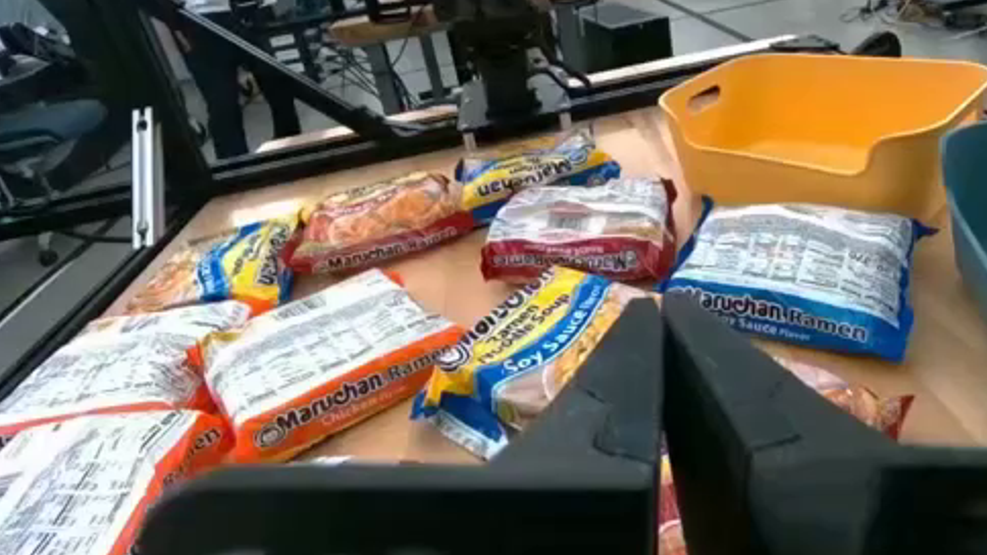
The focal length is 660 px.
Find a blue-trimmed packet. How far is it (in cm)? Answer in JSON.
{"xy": [802, 276], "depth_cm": 34.7}
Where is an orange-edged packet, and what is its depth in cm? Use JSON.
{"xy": [323, 360], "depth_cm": 34.6}
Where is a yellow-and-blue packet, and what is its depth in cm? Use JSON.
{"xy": [527, 339], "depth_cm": 34.0}
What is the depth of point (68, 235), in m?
0.700
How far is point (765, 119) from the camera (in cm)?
58.2
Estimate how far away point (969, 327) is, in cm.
33.9
